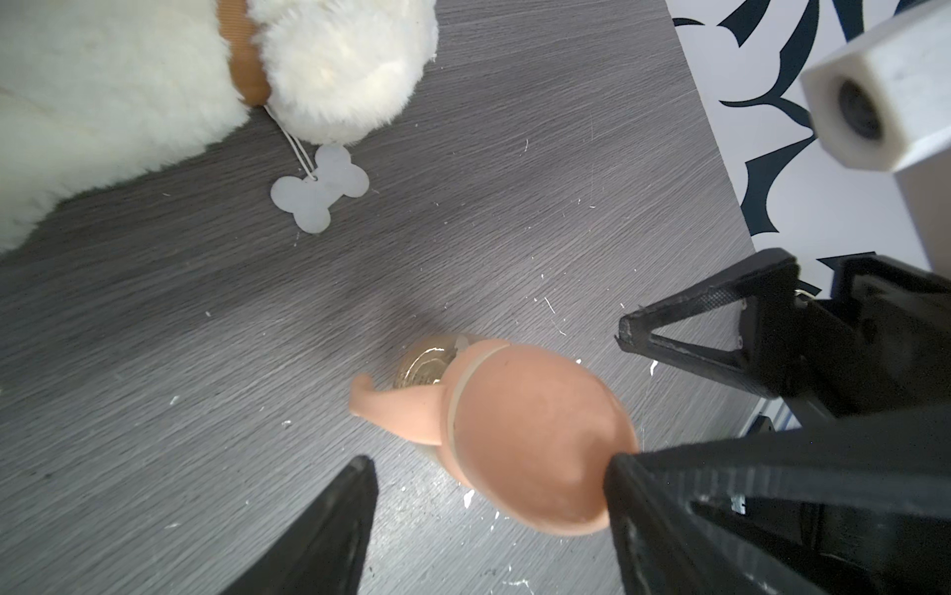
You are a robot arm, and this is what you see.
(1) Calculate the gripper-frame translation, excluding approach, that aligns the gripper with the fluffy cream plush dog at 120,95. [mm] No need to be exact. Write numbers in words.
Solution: One hundred thirty-five millimetres left; ninety-one millimetres up
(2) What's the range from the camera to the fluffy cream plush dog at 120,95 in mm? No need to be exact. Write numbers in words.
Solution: One hundred twenty-three millimetres
